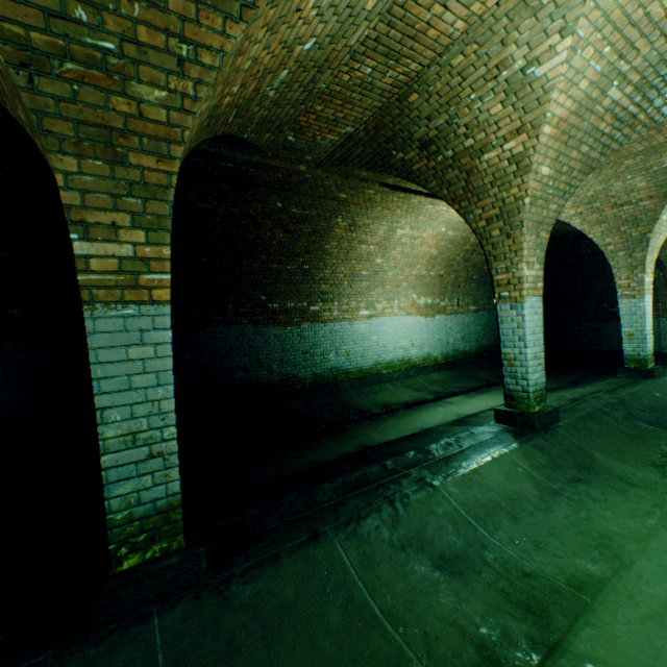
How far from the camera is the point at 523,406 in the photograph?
4852 millimetres

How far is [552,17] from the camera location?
2.97 metres

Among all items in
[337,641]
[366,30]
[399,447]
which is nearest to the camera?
[337,641]

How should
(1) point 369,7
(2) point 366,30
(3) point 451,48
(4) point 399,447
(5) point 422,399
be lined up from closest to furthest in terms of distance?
1. (1) point 369,7
2. (2) point 366,30
3. (3) point 451,48
4. (4) point 399,447
5. (5) point 422,399

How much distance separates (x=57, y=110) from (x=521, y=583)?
424 cm

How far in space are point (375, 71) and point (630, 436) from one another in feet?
19.5

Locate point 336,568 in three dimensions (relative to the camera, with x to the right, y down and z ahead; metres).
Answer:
(0.02, 1.72, 2.44)

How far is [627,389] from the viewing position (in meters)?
6.63

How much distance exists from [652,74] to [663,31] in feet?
1.95

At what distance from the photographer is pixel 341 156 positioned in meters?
5.27

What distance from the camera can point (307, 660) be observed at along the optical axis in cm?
193

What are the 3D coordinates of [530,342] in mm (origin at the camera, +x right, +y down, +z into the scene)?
(2824, 127, 4770)

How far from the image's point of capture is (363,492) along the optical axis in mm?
3289

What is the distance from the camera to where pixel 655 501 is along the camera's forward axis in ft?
11.0

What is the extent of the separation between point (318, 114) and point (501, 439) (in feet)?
15.9

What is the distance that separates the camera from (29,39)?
1.68 metres

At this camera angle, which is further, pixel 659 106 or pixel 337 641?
pixel 659 106

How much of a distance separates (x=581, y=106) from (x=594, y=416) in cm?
433

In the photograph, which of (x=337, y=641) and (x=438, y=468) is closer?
(x=337, y=641)

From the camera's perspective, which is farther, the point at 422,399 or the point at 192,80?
the point at 422,399

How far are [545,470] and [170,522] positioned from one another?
12.8 ft

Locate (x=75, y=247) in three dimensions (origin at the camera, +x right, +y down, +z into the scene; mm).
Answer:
(-1511, -504, 1953)

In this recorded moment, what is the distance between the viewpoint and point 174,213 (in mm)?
6047
